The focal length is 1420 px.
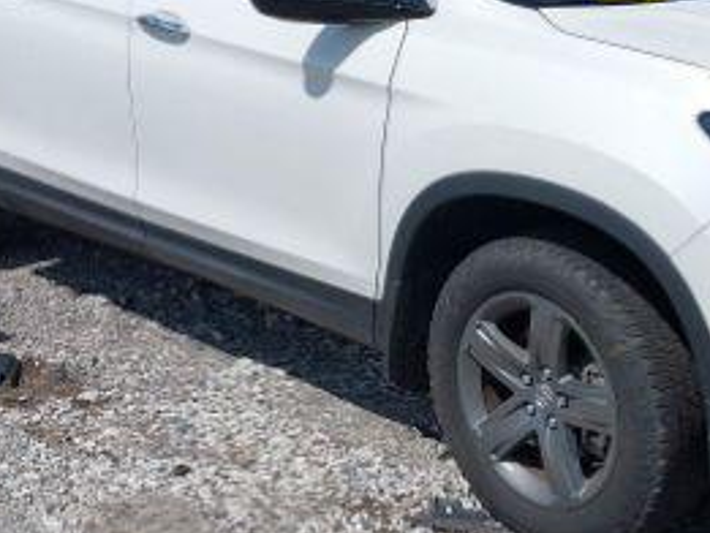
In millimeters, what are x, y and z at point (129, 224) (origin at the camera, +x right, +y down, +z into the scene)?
(-688, -132, 4410)

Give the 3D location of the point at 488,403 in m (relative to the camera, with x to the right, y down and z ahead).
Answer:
(0.33, 0.34, 3.53)

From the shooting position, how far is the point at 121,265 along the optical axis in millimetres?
5797

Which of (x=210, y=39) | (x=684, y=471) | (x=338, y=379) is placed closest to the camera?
(x=684, y=471)

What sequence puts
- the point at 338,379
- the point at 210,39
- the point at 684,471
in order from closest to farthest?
the point at 684,471 < the point at 210,39 < the point at 338,379

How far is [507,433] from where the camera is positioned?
11.4 feet

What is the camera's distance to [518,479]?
3488mm

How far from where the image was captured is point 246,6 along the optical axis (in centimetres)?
387

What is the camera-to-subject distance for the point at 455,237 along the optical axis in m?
3.54

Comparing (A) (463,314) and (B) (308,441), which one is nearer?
(A) (463,314)

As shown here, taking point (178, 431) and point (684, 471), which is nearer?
point (684, 471)

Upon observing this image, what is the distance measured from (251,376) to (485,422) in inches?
52.5

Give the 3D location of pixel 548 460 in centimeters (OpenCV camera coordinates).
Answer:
(46, 46, 340)

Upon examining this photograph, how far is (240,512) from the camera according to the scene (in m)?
3.79

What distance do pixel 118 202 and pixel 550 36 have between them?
5.63ft

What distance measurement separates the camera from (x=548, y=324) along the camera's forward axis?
3.27 metres

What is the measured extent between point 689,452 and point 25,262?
136 inches

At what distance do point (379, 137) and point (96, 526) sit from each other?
1.24 metres

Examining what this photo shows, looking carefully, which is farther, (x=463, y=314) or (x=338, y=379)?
(x=338, y=379)

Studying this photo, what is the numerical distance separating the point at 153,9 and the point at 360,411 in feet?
4.44

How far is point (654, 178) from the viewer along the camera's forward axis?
2910mm

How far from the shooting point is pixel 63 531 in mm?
3727

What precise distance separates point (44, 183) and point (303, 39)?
4.59 ft
